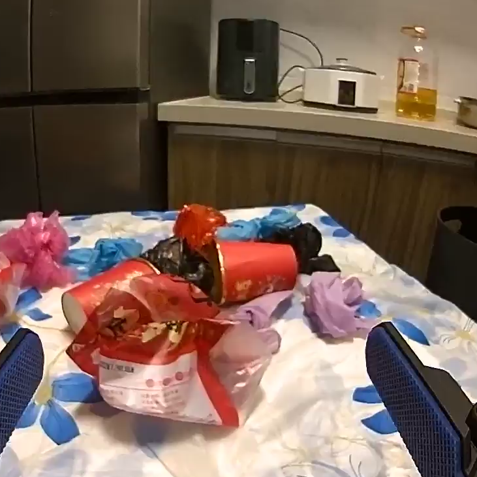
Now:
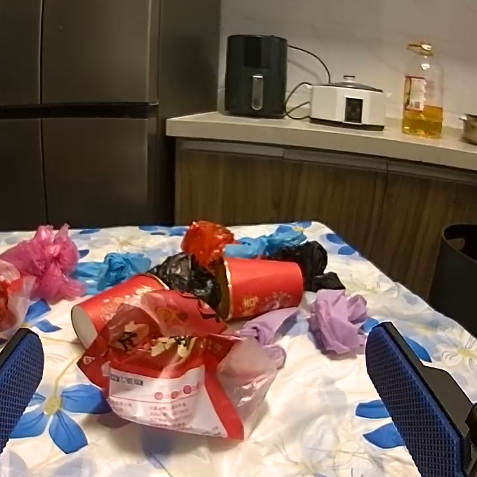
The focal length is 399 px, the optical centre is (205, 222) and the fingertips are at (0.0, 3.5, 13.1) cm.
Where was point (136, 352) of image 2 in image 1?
[126, 338]
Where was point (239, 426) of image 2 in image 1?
[233, 413]
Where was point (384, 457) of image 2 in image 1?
[383, 443]
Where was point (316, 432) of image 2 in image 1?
[313, 418]
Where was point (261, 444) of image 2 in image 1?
[257, 431]
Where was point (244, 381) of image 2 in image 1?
[238, 367]
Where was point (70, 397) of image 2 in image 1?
[62, 386]
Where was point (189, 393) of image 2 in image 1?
[181, 380]
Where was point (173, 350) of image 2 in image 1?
[165, 335]
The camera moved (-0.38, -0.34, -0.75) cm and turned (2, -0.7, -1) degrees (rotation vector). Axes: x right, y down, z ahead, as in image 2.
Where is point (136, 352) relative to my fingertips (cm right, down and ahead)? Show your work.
Match in image 1: (126, 338)
Lens distortion: small
Without the rotation = (126, 338) rotated by (-2, 0.7, 1) degrees = (128, 352)
Shift in x = 128 - 136 = -8 px, too small to triangulate
Estimated depth ≈ 26.0 cm
Right of the camera ≈ -4.7 cm
Down from the camera ≈ 8.9 cm
Offset = (right, down, depth) - fingertips = (-4.7, 8.9, 26.0) - (0.0, 3.5, 13.1) = (-4.7, 5.4, 12.9) cm
Would closing now pinch that exact spot? no
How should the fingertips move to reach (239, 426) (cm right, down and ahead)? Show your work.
Match in image 1: (233, 413)
Lens distortion: too large to triangulate
Estimated depth ≈ 26.7 cm
Right of the camera ≈ 2.5 cm
Down from the camera ≈ 15.1 cm
Offset = (right, down, depth) - fingertips = (2.5, 15.1, 26.7) - (0.0, 3.5, 13.1) = (2.5, 11.6, 13.6) cm
Would closing now pinch that exact spot? no
